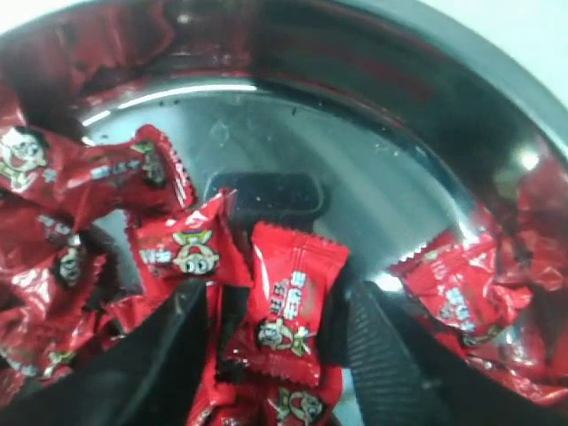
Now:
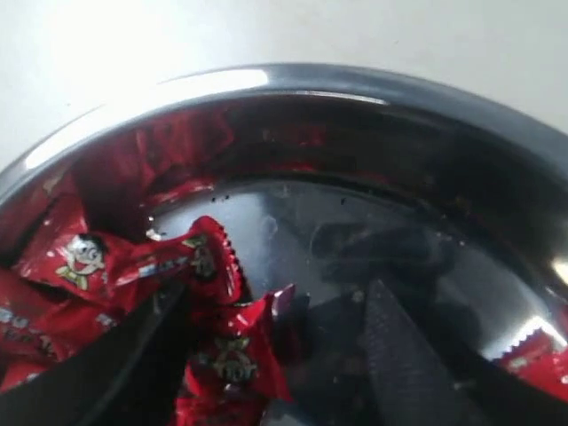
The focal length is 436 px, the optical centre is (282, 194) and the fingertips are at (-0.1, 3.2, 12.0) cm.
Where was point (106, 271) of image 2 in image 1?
[49, 169]
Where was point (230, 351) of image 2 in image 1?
[191, 245]
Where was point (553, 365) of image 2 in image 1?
[462, 251]
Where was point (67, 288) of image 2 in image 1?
[4, 185]
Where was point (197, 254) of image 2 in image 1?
[147, 159]
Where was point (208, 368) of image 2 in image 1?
[168, 264]
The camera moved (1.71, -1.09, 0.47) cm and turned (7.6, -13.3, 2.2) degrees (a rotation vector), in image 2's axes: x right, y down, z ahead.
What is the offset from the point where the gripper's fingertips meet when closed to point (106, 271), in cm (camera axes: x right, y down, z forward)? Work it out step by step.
Same point in image 1: (49, 169)
Lens distortion: small
With the camera's turn undone = (49, 169) rotated by (-7.6, 13.3, -2.2) degrees = (167, 233)
Disparity in x = 167 - 106 = 61 px
Pixels from centre = 167 - 282 = -115 px
Depth = (focal length · move right - pixels from centre · move ahead) / disparity = (436 · 1.71 - (-115) · 0.47) / 61 = (745.56 - (-54.05)) / 61 = 799.61 / 61 = 13.1 cm
Right of the camera = (x - centre x) · depth / focal length = (106 - 282) · 13.1 / 436 = -5.3 cm
Down from the camera = (y - centre y) · depth / focal length = (271 - 194) · 13.1 / 436 = 2.3 cm
Offset = (right, down, depth) - fingertips = (-5.3, 2.3, 13.1) - (-0.1, 3.2, 12.0) = (-5.2, -0.9, 1.1) cm
Between the fingers? no
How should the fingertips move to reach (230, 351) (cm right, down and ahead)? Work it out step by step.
Same point in image 1: (191, 245)
Lens distortion: small
With the camera's turn undone = (191, 245) rotated by (-7.6, 13.3, -2.2) degrees = (296, 305)
Disparity in x = 296 - 230 = 66 px
Pixels from centre = 296 - 282 = 14 px
Depth = (focal length · move right - pixels from centre · move ahead) / disparity = (436 · 1.71 - 14 · 0.47) / 66 = (745.56 - 6.58) / 66 = 738.98 / 66 = 11.2 cm
Right of the camera = (x - centre x) · depth / focal length = (230 - 282) · 11.2 / 436 = -1.3 cm
Down from the camera = (y - centre y) · depth / focal length = (351 - 194) · 11.2 / 436 = 4.0 cm
Offset = (right, down, depth) - fingertips = (-1.3, 4.0, 11.2) - (-0.1, 3.2, 12.0) = (-1.2, 0.8, -0.8) cm
Between the fingers? yes
